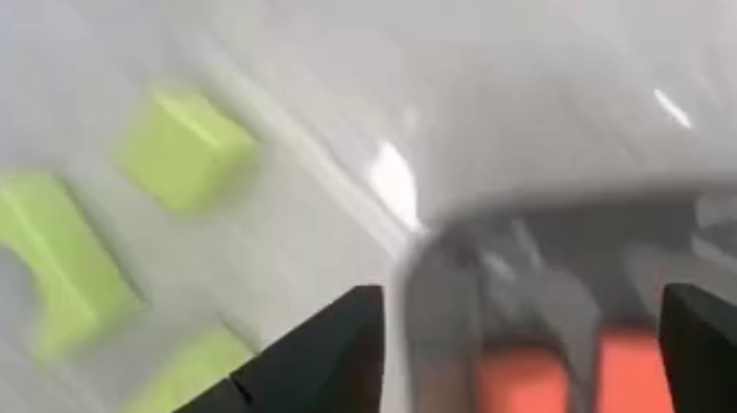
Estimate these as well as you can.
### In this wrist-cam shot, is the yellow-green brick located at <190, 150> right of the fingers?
no

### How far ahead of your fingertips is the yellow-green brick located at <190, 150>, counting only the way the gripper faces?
~13.0 cm

